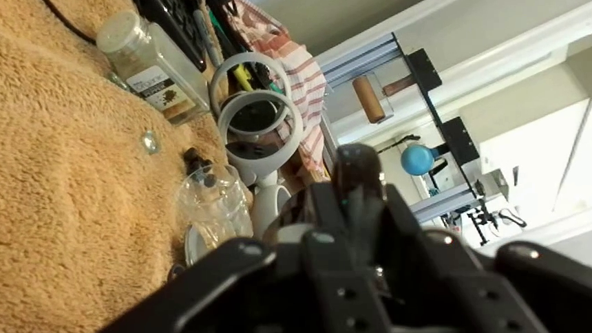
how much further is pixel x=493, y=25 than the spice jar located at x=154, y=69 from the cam 2.78 m.
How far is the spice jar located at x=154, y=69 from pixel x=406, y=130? 3.87 m.
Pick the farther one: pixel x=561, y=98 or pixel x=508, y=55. Pixel x=561, y=98.
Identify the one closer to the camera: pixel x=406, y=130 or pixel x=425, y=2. Pixel x=425, y=2.
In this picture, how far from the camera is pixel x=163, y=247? 0.34 m.
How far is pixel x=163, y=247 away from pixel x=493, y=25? 3.24 m.
